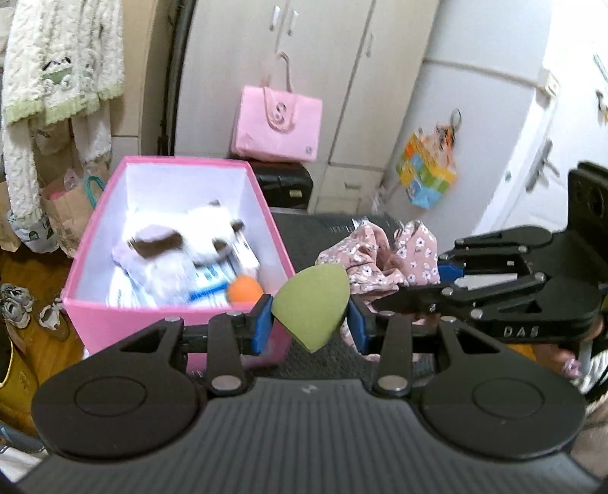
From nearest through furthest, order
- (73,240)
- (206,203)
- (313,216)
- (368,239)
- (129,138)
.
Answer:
(368,239) → (206,203) → (313,216) → (73,240) → (129,138)

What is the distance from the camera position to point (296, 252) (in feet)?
1.531

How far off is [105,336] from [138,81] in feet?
3.686

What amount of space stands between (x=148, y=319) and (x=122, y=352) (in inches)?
5.42

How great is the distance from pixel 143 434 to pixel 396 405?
0.177 ft

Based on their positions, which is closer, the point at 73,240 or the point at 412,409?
the point at 412,409

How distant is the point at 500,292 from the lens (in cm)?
13.1

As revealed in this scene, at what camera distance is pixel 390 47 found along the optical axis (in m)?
1.025

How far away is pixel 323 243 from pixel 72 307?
16.07 inches

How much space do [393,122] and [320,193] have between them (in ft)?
1.695

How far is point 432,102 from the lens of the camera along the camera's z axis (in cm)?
111.8

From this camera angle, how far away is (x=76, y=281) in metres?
0.177

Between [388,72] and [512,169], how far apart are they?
69.8 centimetres

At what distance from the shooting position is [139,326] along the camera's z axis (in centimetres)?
18.4

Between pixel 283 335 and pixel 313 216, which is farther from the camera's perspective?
pixel 313 216

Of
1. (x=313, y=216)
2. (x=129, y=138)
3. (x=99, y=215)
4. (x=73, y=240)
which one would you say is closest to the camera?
(x=99, y=215)

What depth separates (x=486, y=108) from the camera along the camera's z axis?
0.826 metres

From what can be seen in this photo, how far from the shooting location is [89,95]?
2.158 feet

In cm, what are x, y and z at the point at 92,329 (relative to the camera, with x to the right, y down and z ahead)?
(-17.4, 7.6, 17.1)

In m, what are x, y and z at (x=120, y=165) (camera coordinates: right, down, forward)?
(-0.268, -0.099, 0.334)

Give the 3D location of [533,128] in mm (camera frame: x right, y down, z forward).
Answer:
(775, -363, 689)

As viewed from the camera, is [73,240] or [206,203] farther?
[73,240]

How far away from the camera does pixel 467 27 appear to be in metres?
0.839
